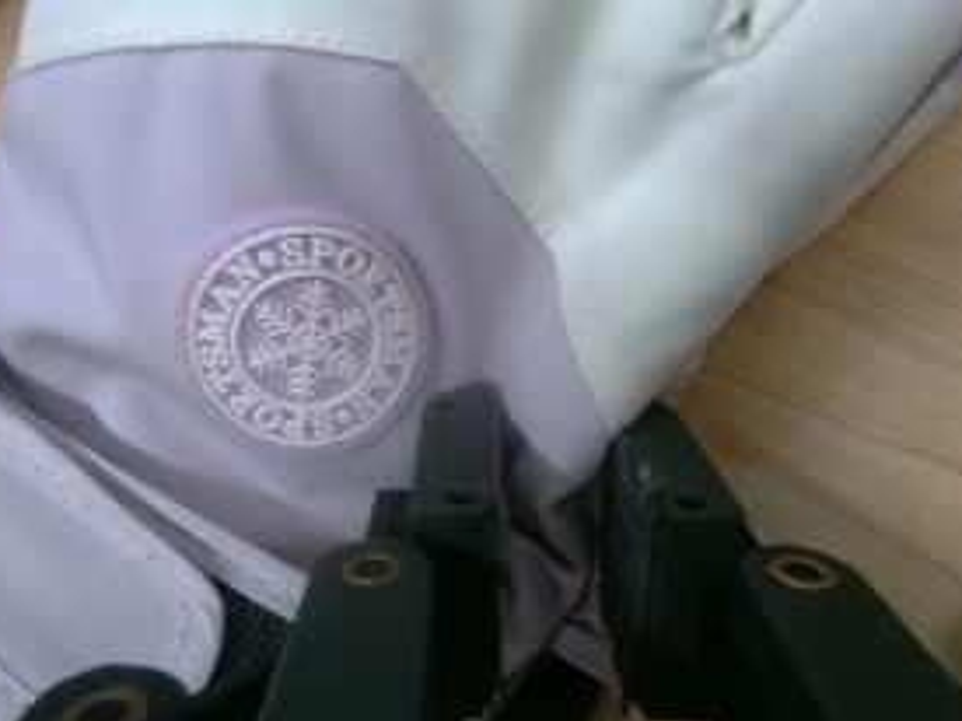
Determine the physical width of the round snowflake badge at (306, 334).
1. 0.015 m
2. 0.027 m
2
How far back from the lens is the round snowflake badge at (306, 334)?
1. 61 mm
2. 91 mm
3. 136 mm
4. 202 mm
2
